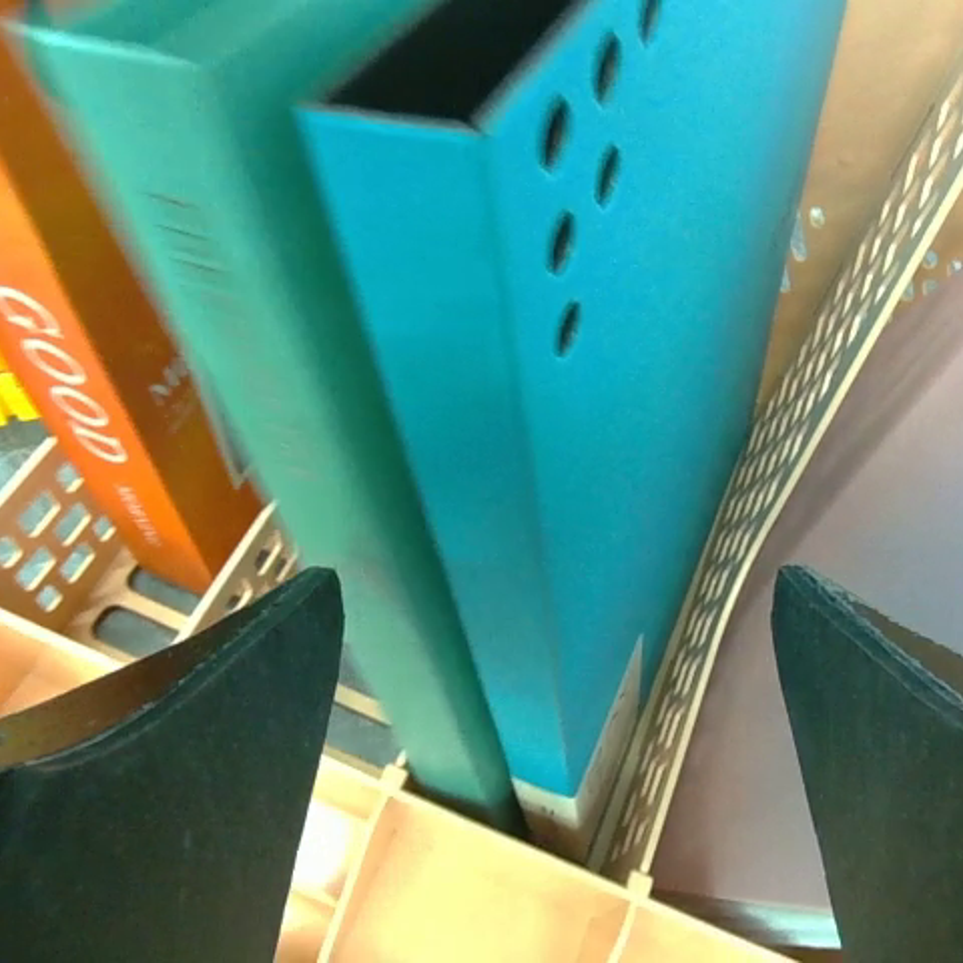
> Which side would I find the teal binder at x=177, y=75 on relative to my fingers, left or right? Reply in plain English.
In this image, the teal binder at x=177, y=75 sits on the gripper's left.
